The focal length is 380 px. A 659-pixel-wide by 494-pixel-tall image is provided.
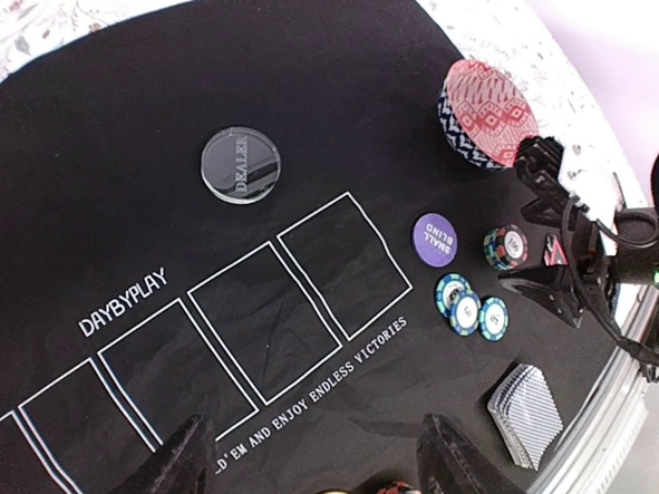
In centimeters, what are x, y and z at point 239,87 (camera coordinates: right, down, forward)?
(-7.5, -13.3, 29.2)

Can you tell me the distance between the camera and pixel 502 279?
11.78 inches

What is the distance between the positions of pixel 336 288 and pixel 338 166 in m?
0.099

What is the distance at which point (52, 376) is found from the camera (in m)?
0.199

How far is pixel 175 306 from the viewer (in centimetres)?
24.0

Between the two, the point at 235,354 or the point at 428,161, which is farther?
the point at 428,161

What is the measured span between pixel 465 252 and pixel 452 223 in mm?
29

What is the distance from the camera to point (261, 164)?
279 millimetres

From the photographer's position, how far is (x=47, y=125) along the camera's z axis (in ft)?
0.753

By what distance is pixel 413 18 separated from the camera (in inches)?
15.37

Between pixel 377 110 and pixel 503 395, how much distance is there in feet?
0.933

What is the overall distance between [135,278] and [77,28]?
0.241 metres

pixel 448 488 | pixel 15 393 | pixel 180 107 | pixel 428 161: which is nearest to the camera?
pixel 448 488

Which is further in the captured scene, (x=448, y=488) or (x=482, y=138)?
(x=482, y=138)

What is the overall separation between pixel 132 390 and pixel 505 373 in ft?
1.044

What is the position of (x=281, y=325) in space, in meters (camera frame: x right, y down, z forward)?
(-0.034, 0.055, 0.263)

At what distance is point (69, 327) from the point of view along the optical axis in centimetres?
21.1

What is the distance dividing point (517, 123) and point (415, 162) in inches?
5.13

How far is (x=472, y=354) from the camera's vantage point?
1.030 ft

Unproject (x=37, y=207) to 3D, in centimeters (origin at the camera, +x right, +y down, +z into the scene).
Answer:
(-21.0, -2.8, 21.7)

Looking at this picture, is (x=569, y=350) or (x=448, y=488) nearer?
(x=448, y=488)

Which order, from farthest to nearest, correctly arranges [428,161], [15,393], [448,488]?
[428,161], [15,393], [448,488]

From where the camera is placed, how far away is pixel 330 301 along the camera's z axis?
0.918 ft
